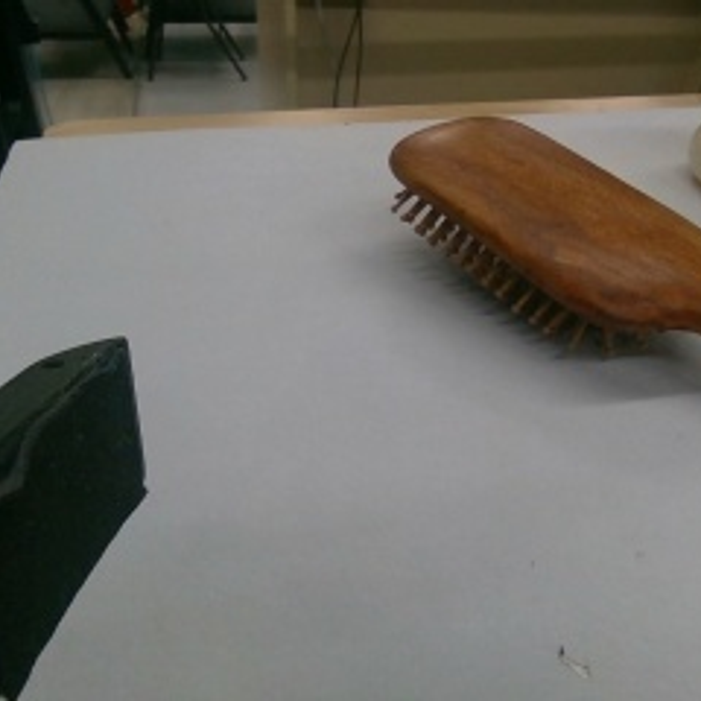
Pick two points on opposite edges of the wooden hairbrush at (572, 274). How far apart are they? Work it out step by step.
True size ≈ 6.3 cm
Edge pixels: (541, 327), (626, 184)
Size in the image = sqrt((626 - 541)^2 + (327 - 184)^2) = 166 px
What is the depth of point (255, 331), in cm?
23.6
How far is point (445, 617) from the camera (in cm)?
15.0
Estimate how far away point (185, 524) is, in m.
0.167
